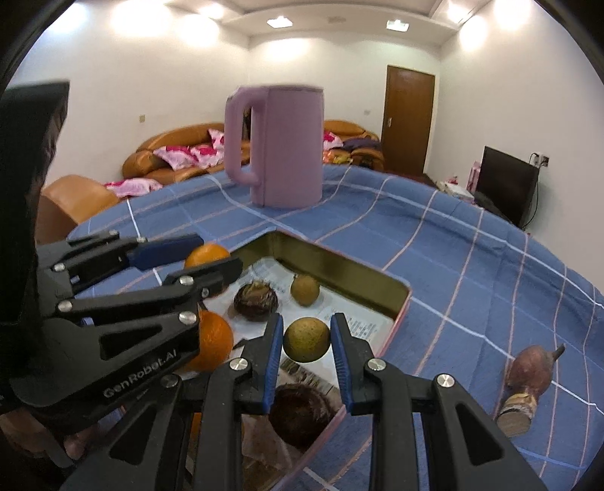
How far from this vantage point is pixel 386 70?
9.317ft

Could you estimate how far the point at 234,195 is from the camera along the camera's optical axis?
42.2 cm

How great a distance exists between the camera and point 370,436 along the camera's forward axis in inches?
4.45

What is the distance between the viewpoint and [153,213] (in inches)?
13.28

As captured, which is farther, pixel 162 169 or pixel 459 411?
pixel 162 169

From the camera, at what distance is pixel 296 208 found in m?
0.391

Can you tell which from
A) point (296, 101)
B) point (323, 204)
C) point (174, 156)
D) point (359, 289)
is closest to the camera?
point (359, 289)

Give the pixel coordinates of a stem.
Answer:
(531, 371)

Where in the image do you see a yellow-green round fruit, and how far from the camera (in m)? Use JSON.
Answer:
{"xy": [305, 339], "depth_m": 0.113}

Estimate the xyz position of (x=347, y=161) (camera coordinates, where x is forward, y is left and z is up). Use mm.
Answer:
(2220, -447, 1024)

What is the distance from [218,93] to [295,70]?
4.872ft

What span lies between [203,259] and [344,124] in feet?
13.217

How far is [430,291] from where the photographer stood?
8.99 inches

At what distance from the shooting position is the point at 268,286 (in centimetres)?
19.7

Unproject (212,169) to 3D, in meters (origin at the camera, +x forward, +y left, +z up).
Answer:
(2.092, 0.932, 0.922)

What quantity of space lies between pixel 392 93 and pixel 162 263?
446.3 centimetres

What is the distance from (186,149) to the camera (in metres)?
2.038

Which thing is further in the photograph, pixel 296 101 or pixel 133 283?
pixel 296 101

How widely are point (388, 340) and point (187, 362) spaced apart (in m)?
0.111
